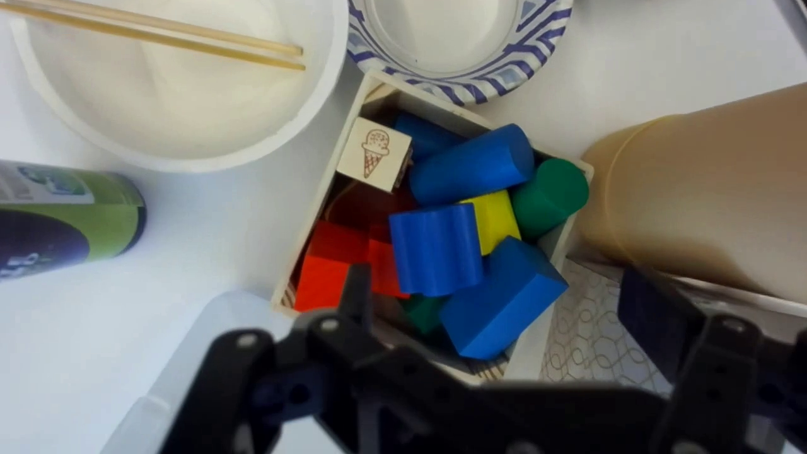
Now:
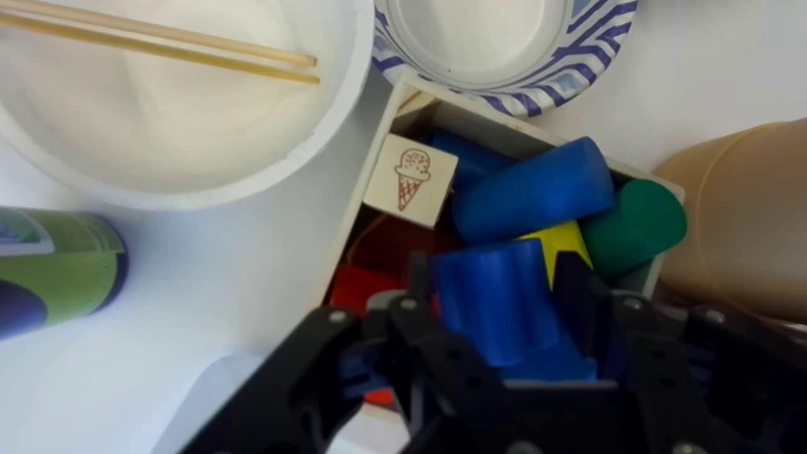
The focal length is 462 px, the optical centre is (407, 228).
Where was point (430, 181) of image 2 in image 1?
[389, 155]
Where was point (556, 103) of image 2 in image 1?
[499, 93]
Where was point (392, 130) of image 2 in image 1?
[360, 114]
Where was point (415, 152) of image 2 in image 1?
[378, 132]
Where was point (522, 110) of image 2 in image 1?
[471, 98]
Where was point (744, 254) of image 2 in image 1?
[637, 220]
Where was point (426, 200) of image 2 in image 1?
[385, 170]
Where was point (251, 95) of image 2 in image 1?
[248, 78]
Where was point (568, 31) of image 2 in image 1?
[517, 30]
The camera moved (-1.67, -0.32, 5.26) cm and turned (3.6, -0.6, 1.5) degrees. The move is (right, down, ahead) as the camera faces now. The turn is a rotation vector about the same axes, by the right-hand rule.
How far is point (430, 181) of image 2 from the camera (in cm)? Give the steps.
Same point in image 1: (389, 155)
Lens distortion: small
With the camera's turn undone = (389, 155) rotated by (-3.6, 0.6, -1.5) degrees = (392, 185)
Shift in x = 392 - 430 = -38 px
Pixels from centre = 392 - 407 = -15 px
Depth = (focal length * move right - pixels from centre * move ahead) / shift = (462 * (-1.67) - (-15) * 5.26) / (-38) = (-771.54 - (-78.9)) / (-38) = -692.64 / (-38) = 18.2 cm
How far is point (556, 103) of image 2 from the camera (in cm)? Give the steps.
Same point in image 1: (499, 93)
Lens distortion: small
With the camera's turn undone = (499, 93) rotated by (-3.6, 0.6, -1.5) degrees = (499, 121)
Shift in x = 499 - 556 = -57 px
Pixels from centre = 499 - 407 = 92 px
Depth = (focal length * move right - pixels from centre * move ahead) / shift = (462 * (-1.67) - 92 * 5.26) / (-57) = (-771.54 - 483.92) / (-57) = -1255.46 / (-57) = 22.0 cm
